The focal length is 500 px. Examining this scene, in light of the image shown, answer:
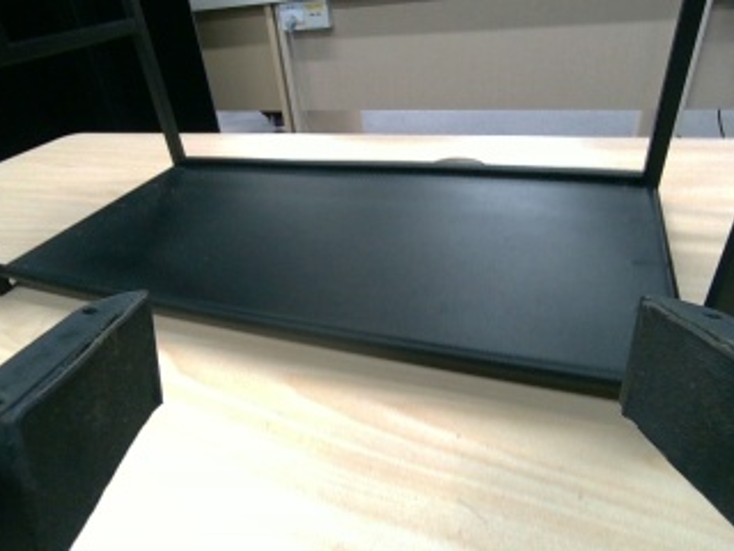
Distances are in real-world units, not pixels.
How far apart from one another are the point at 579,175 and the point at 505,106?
44.04 inches

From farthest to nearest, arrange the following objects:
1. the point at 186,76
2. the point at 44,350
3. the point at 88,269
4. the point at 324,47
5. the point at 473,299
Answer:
the point at 324,47 > the point at 186,76 > the point at 88,269 > the point at 473,299 > the point at 44,350

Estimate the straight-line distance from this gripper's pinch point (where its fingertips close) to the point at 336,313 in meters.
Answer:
0.21

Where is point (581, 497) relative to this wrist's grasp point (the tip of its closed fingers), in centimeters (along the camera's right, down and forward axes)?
(9.0, 8.9, 10.8)

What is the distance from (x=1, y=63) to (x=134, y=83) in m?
1.08

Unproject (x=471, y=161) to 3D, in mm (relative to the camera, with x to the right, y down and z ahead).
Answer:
(101, -111, 494)

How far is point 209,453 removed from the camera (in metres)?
0.25

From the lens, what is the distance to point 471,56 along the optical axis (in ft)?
4.69

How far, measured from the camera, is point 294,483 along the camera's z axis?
23.6 cm

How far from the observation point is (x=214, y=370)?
303 mm

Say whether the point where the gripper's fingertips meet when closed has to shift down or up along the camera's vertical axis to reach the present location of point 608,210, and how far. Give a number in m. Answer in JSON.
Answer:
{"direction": "up", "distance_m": 0.059}

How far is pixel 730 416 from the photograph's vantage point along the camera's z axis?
3.00 inches

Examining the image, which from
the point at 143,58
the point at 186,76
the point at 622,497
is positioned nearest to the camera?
the point at 622,497

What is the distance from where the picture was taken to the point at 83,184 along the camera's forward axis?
59.0 centimetres

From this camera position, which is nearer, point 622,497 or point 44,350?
point 44,350

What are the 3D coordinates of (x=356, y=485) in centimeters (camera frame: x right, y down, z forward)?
(-0.5, 9.8, 23.2)

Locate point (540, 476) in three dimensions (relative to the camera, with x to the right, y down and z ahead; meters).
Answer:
(0.078, 0.091, 0.230)

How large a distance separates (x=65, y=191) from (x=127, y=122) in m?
0.97

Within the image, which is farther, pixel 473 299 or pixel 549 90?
pixel 549 90

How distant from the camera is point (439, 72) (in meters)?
1.49

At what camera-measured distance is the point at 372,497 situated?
0.747ft

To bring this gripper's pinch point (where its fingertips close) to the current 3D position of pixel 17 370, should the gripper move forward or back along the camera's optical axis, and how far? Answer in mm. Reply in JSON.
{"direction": "back", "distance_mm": 47}

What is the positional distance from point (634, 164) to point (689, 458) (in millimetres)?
477

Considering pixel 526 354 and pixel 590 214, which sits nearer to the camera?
pixel 526 354

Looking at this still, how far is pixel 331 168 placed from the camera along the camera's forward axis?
1.717 ft

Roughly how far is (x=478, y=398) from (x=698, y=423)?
0.633 feet

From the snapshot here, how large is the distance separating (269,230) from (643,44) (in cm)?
127.9
